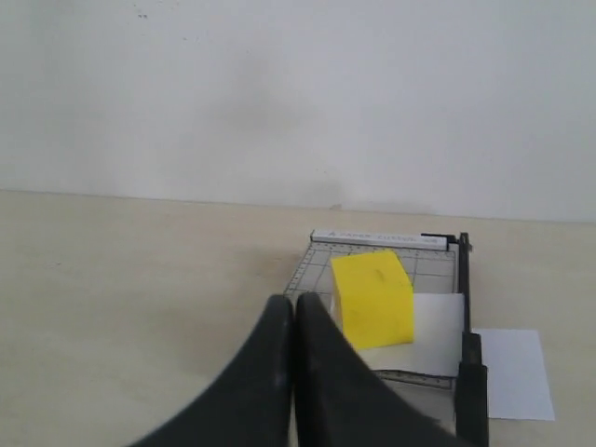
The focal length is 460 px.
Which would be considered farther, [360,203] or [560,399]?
[360,203]

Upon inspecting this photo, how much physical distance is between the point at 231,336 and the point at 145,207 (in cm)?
42.9

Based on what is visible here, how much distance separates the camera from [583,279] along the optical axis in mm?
517

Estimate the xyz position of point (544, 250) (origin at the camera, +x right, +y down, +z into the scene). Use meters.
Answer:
(0.309, 0.057, 0.578)

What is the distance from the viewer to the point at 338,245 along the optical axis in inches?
22.58

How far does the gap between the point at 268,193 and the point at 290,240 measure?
0.130 m

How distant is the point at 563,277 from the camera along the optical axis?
52.5 cm

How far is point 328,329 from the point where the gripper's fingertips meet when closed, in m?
0.025

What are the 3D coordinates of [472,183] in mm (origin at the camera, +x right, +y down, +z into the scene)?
(247, -29, 648)

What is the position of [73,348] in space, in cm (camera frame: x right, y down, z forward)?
(-24.8, 16.0, 51.5)

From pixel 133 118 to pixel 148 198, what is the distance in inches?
6.27

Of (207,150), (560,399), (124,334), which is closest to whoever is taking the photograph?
(560,399)

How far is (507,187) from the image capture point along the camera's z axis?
63.4cm

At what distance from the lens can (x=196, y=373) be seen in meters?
0.458

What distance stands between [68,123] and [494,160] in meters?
0.731

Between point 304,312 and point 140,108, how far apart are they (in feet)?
2.477

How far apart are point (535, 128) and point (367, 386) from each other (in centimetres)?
60.0

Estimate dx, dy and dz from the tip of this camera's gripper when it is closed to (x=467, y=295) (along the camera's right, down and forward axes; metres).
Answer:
(0.165, 0.056, 0.326)

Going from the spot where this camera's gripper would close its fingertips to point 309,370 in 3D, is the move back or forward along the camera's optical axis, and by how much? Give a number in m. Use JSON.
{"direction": "back", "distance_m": 0.037}

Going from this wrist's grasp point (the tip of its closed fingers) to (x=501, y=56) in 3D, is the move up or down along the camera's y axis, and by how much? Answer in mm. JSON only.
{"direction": "up", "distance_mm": 211}

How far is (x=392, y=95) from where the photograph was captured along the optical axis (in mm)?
627

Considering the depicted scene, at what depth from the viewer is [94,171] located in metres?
0.893

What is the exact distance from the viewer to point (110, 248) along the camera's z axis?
2.362 feet

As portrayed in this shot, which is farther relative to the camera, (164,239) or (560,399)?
(164,239)

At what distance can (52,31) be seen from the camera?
77.1 centimetres

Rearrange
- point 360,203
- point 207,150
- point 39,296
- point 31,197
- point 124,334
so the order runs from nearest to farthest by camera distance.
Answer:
point 124,334 → point 39,296 → point 360,203 → point 207,150 → point 31,197

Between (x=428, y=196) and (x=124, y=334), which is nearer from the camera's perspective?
(x=124, y=334)
